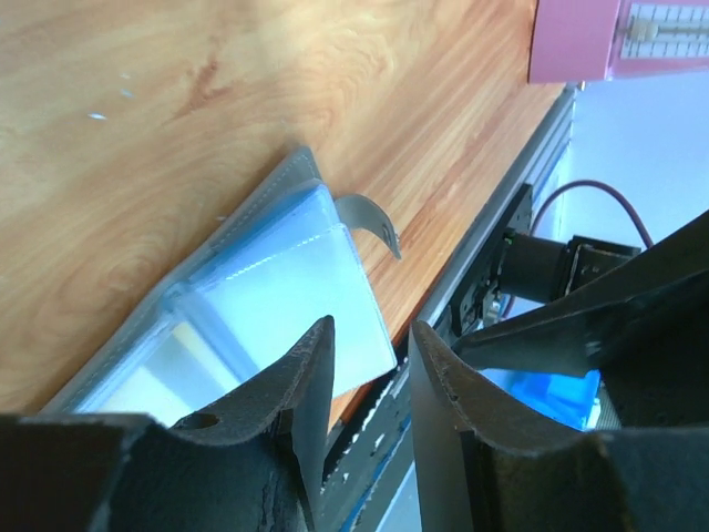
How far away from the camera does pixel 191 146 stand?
0.158 meters

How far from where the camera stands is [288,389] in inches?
3.50

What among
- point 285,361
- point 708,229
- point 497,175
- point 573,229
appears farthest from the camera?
point 573,229

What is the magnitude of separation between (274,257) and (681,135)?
63.9cm

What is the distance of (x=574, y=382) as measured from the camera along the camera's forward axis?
81.2 cm

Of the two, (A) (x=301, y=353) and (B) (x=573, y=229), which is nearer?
(A) (x=301, y=353)

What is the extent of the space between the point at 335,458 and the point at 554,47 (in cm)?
38.9

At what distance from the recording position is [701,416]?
161mm

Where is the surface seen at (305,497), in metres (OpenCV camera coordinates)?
(-0.008, 0.040, 0.082)

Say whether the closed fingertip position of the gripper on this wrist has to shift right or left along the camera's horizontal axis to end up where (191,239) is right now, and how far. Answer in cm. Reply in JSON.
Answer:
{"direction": "left", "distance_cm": 6.1}

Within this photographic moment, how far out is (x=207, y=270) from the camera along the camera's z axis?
0.540ft

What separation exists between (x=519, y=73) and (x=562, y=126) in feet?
0.774

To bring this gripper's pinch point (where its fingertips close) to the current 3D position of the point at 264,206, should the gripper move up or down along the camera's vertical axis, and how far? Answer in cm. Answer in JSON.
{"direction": "up", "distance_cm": 4.1}

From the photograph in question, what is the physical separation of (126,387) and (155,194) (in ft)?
0.194

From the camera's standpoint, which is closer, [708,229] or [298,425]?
[298,425]

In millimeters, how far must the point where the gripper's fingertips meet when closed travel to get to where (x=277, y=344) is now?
58

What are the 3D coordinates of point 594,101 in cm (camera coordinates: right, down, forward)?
(32.4, -22.2, 63.2)

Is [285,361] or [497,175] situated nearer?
[285,361]

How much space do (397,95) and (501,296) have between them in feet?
0.993

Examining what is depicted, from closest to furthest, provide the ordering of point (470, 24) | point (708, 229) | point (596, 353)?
point (708, 229) → point (596, 353) → point (470, 24)

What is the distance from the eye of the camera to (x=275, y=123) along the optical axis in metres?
0.186

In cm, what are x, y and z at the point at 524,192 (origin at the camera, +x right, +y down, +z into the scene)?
(18.1, -7.8, 50.3)

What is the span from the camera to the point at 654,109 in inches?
23.43

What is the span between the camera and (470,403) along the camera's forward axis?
81 mm

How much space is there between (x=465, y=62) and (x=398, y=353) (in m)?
0.205

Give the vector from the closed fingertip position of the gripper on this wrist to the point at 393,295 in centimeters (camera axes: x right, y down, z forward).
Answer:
(2.1, 0.0, 16.2)

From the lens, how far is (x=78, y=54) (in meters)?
0.124
